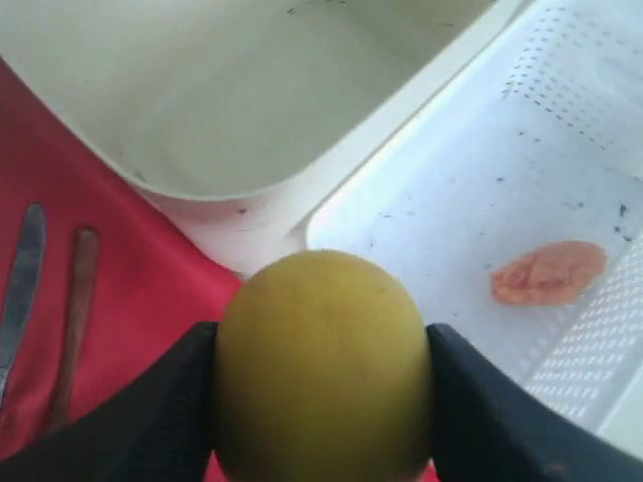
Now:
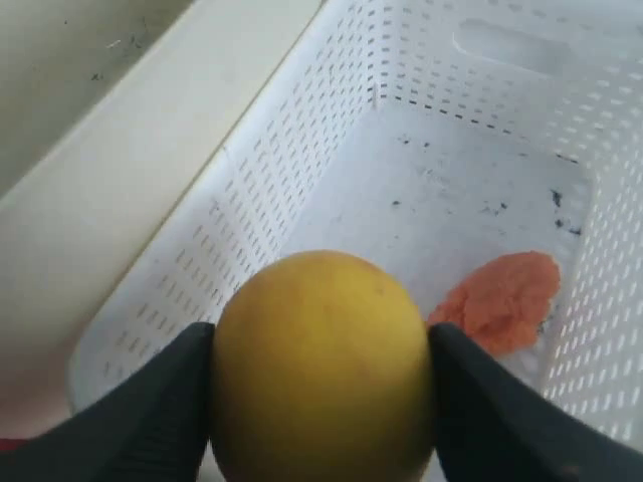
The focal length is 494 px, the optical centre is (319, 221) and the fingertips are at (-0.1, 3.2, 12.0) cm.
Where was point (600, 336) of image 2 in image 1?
[620, 309]
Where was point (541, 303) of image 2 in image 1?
[585, 279]
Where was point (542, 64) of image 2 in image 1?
out of view
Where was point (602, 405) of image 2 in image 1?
[606, 360]
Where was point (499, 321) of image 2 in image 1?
[553, 283]
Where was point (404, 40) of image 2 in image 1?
[551, 56]
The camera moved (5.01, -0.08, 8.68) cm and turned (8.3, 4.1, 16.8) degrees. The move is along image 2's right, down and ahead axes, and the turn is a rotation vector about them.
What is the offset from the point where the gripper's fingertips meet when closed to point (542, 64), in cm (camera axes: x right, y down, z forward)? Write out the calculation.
In image 1: out of view, so can't triangulate
Estimated depth ≈ 22.1 cm
Right of the camera ≈ 9.8 cm
Down from the camera ≈ -6.9 cm
From the fingertips = (right, down, depth) - fingertips = (9.8, -6.9, 22.1) - (-0.1, 3.2, 12.0) = (9.9, -10.1, 10.1) cm
Between the fingers? no
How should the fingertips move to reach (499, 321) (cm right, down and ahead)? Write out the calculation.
In image 1: (553, 283)
Lens distortion: small, but the parallax is too slight for a reliable depth
Estimated depth ≈ 18.8 cm
Right of the camera = (x - centre x) * depth / focal length = (499 - 319) * 18.8 / 494 = 6.9 cm
Down from the camera = (y - centre y) * depth / focal length = (321 - 221) * 18.8 / 494 = 3.8 cm
From the fingertips = (right, down, depth) - fingertips = (6.9, 3.8, 18.8) - (-0.1, 3.2, 12.0) = (7.0, 0.6, 6.8) cm
Between the fingers? no
